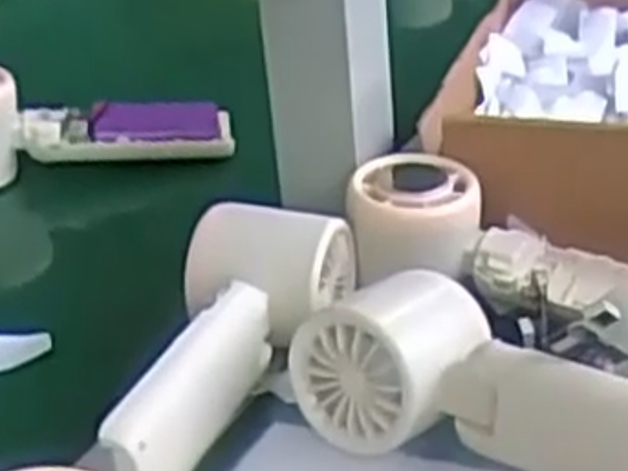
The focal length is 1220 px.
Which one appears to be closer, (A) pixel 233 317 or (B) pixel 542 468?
(B) pixel 542 468

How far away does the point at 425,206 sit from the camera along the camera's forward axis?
1.649ft

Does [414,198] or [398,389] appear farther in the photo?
[414,198]

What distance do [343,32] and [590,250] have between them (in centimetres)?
14.1

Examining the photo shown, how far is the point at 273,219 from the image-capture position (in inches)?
19.64

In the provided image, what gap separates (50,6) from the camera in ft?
3.320

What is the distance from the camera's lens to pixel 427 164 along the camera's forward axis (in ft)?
1.742

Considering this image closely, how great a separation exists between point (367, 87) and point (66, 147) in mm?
191

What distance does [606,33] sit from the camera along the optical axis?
0.673 metres

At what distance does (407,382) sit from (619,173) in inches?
6.29

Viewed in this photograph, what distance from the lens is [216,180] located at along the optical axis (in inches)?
27.19

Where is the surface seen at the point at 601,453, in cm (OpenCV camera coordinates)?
(9.2, 7.0, 38.1)

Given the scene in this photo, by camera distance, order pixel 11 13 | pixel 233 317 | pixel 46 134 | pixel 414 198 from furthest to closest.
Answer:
pixel 11 13 > pixel 46 134 > pixel 414 198 > pixel 233 317

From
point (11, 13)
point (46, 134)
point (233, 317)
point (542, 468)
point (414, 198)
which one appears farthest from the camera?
point (11, 13)

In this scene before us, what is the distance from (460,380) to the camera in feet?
1.345

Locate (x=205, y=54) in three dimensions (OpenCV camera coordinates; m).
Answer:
(-0.090, -0.155, 1.098)

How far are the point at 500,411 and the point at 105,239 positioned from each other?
0.340 m

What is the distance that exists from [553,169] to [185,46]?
625mm

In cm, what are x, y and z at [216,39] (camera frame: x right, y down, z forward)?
(-8.0, -16.8, 110.0)

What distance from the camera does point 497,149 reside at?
0.517 meters

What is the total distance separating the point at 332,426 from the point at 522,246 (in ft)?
0.416

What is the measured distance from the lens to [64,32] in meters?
1.032
